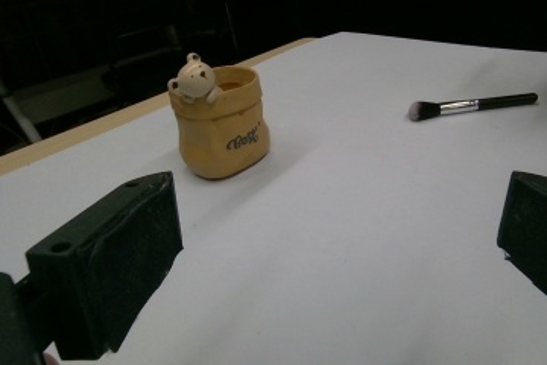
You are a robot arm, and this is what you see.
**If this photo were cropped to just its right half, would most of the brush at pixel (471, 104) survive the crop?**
Yes.

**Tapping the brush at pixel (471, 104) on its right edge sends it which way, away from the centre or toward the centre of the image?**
Toward the centre.

